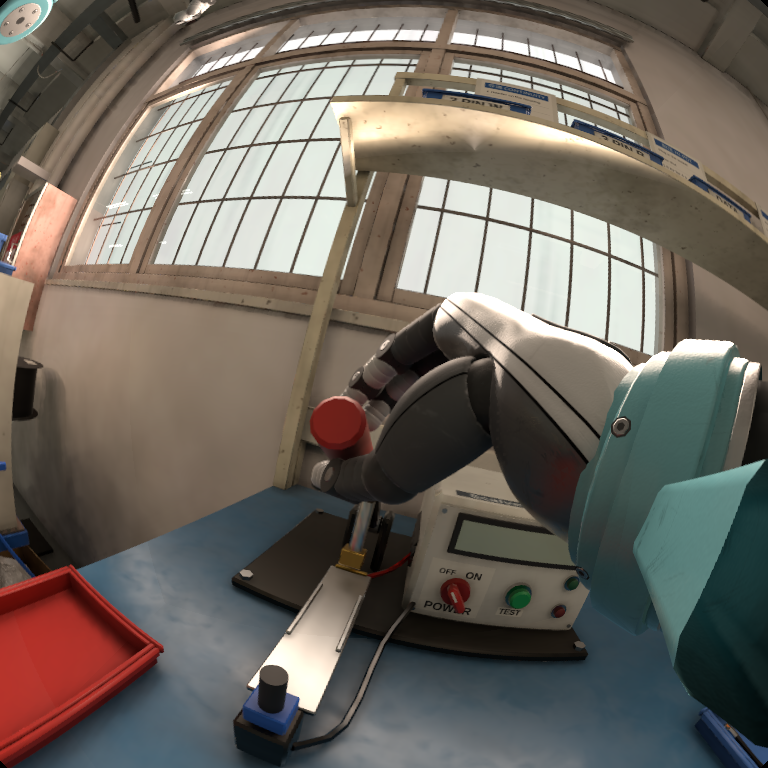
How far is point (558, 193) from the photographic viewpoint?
0.511m

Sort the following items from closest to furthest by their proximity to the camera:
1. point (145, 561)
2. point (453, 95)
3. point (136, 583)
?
point (136, 583) < point (145, 561) < point (453, 95)

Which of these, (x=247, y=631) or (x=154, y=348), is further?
(x=154, y=348)

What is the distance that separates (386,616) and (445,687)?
0.322 ft

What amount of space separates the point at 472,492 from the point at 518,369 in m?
0.271

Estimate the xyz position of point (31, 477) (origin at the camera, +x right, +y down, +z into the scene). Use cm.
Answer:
(-174.9, 46.4, 86.6)

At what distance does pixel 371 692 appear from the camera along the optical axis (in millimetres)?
168

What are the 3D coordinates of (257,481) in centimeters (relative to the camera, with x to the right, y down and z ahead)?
(-28.7, 22.1, 67.6)

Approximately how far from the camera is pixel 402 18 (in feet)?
2.942

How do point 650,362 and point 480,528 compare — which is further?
point 480,528

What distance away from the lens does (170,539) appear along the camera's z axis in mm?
294

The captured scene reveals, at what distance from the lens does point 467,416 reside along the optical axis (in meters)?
0.083

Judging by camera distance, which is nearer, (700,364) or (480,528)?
(700,364)

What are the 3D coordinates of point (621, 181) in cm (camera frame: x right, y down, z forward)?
(43.4, -37.0, 39.7)

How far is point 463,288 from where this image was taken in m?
1.541

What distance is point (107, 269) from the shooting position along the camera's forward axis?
0.876 meters

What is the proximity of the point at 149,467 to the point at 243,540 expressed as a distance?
606 millimetres

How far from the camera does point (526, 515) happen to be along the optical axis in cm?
26.6

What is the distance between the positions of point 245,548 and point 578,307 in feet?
5.673

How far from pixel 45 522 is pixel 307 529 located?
1.635 meters

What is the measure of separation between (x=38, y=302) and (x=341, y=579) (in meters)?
1.911

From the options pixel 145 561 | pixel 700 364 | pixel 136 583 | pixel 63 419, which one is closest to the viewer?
pixel 700 364

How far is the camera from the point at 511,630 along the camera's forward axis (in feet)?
0.837
